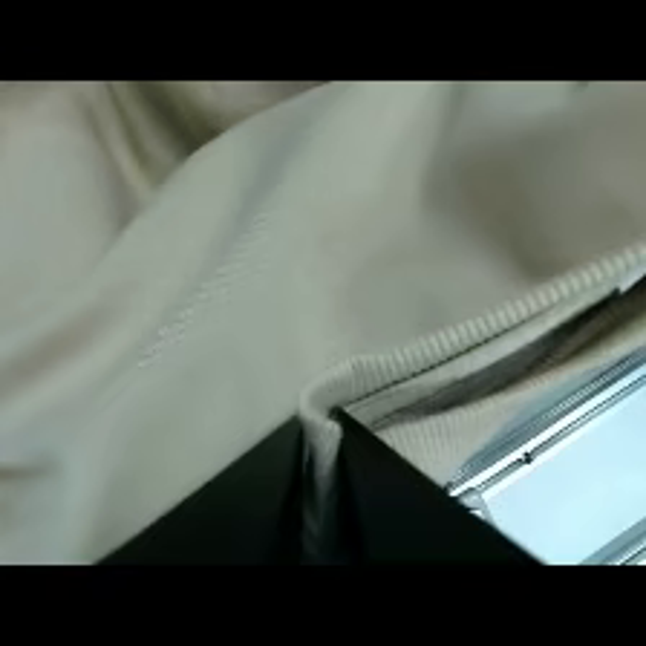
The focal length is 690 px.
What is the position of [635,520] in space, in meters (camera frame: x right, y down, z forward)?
(0.230, 0.128, 0.477)

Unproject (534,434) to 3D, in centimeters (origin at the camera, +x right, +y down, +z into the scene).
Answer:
(15.0, 6.4, 44.6)

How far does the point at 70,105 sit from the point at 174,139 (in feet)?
0.167

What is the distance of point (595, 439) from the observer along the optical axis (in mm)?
458

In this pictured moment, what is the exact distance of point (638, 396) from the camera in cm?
45.9

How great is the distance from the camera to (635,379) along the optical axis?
456 mm

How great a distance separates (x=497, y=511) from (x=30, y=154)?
0.345 metres

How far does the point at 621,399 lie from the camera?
0.457 meters

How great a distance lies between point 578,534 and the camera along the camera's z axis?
1.535 feet

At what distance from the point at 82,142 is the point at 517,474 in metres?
0.325

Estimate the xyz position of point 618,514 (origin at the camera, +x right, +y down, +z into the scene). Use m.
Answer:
(0.217, 0.123, 0.473)

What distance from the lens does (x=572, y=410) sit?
1.476 ft

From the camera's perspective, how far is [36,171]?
0.324 m

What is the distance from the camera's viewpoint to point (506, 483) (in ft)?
1.456

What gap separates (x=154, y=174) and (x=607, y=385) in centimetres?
31.4

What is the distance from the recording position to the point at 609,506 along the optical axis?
470mm

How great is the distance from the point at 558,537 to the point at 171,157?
34.7cm
